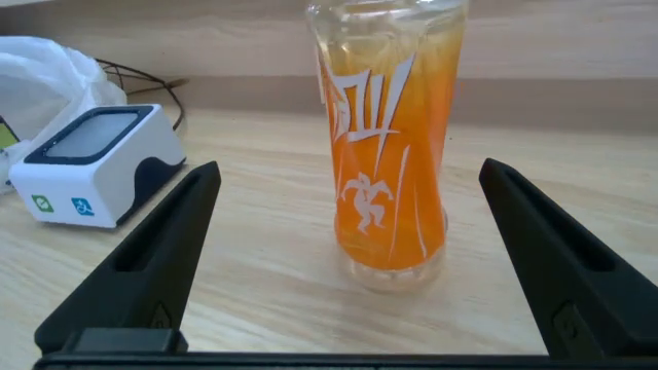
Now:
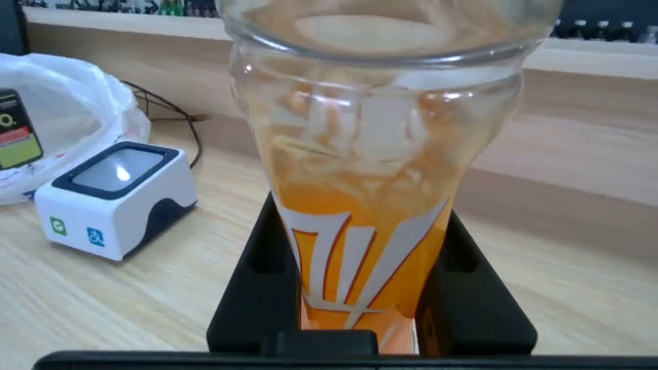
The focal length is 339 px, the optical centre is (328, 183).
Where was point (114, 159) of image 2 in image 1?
[87, 127]
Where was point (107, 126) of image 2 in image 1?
[77, 101]
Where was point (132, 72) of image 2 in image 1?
[97, 48]
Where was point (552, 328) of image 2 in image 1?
[587, 214]
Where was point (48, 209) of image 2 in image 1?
[27, 187]
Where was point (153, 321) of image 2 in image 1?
hidden
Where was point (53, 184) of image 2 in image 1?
[26, 161]
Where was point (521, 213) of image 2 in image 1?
[533, 110]
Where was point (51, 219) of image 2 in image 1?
[34, 197]
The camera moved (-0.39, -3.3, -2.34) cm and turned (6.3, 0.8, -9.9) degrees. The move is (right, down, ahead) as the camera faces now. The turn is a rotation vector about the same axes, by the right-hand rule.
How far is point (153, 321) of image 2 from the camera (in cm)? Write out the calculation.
Same point in image 1: hidden, so can't triangulate
Estimated depth: about 25.1 cm
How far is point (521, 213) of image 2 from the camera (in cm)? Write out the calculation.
Same point in image 1: (533, 110)
Lens distortion: small
Corrected for the turn = (533, 110) rotated by (-6.3, -0.8, 9.9) degrees = (530, 183)
Shift in y = 183 - 213 = -30 px
Pixels from centre = 183 - 183 = 0 px
Depth = (focal length * move down - pixels from centre * move ahead) / shift = (339 * (-3.3) - 0 * (-2.34)) / (-30) = (-1118.7 - 0) / (-30) = -1118.7 / (-30) = 37.3 cm
